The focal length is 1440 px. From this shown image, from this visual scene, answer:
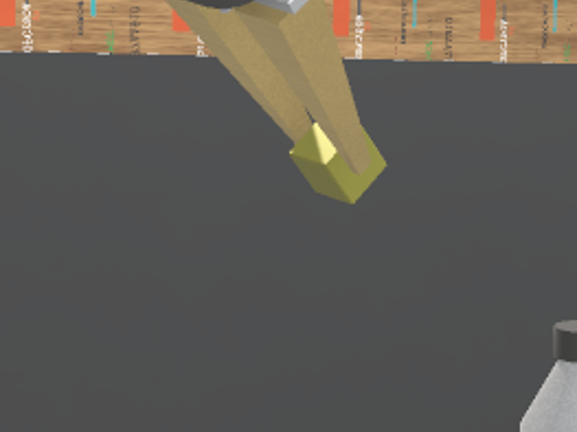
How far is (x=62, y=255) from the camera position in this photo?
2.953ft

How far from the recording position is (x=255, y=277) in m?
0.94

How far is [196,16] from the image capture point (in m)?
0.58

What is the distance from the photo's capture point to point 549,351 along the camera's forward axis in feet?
3.29

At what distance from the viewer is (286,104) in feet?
2.03

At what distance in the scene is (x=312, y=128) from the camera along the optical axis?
24.88 inches

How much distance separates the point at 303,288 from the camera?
3.104ft
